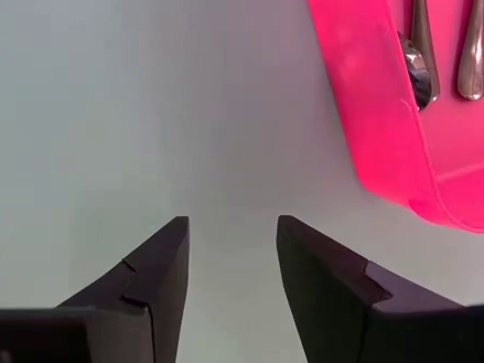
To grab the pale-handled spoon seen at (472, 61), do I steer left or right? right
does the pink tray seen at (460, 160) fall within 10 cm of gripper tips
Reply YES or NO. NO
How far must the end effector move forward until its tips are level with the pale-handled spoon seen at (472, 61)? 11.5 cm
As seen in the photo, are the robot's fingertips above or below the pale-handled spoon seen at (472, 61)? below
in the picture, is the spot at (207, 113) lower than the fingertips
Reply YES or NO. NO
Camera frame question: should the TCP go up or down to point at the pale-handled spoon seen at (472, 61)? up
